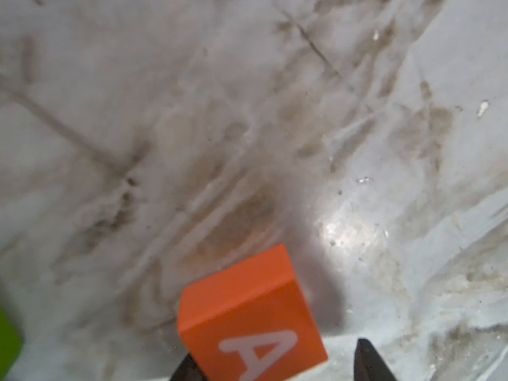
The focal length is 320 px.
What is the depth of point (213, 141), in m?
0.076
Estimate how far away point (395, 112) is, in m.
0.082
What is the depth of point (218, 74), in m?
0.071
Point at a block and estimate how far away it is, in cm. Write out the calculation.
Pixel: (248, 329)
Edges: (191, 354), (305, 300)
Apparent size = √((305 - 191)² + (354 - 300)²) = 126 px
True size ≈ 3.0 cm
Depth = focal length · true size / apparent size = 320 · 3.0 / 126 = 7.6 cm
